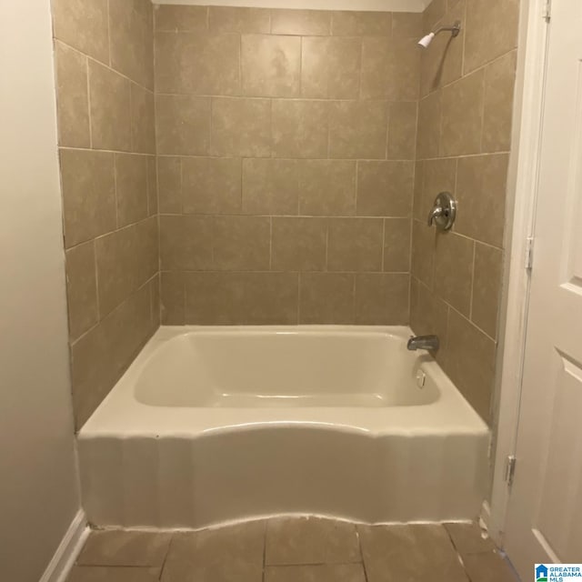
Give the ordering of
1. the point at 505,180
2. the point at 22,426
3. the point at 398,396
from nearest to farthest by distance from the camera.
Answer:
1. the point at 22,426
2. the point at 505,180
3. the point at 398,396

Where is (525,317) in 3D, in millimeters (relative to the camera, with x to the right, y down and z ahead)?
(691, 79, 1616)

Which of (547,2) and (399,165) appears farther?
(399,165)

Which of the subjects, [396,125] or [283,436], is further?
[396,125]

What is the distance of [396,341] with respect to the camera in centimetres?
276

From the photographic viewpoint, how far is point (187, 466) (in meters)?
1.82

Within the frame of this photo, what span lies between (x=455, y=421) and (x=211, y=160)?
1.67 metres

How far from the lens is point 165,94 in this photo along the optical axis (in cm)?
265

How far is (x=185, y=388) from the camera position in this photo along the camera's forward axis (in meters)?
2.66

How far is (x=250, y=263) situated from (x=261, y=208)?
29 centimetres

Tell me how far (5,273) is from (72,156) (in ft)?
1.71

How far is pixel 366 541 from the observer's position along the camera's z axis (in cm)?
180

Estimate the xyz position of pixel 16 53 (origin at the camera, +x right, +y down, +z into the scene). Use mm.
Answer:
(-666, -578, 1330)

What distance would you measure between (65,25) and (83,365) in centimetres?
104

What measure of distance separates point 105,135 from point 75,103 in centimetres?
28

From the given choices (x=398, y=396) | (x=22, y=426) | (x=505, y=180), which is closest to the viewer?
(x=22, y=426)

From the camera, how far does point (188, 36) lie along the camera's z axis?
260cm

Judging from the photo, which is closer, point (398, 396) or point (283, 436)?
point (283, 436)

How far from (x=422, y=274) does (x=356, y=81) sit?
39.0 inches

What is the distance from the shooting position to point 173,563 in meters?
1.70

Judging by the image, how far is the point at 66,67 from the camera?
1.62m

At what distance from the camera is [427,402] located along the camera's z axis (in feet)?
7.49

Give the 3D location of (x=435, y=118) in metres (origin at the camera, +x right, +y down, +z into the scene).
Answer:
(0.63, -0.76, 2.41)
